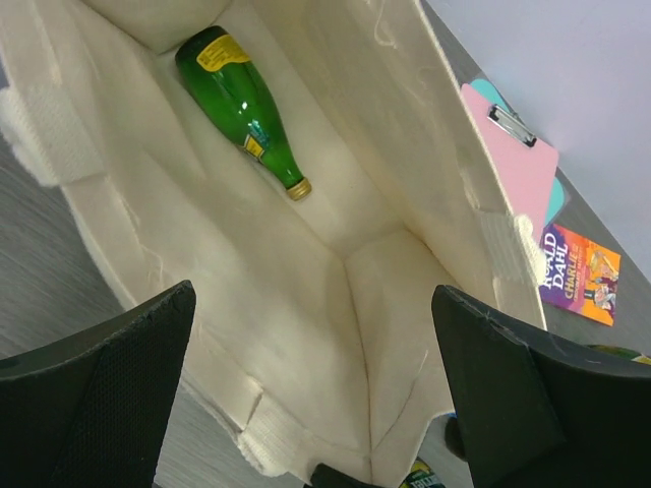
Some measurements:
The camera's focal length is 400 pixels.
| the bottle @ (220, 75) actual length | 18.9 cm |
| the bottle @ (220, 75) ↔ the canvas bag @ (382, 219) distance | 23.7 cm |
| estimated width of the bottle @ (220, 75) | 6.2 cm |
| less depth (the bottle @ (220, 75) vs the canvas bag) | The bottle |
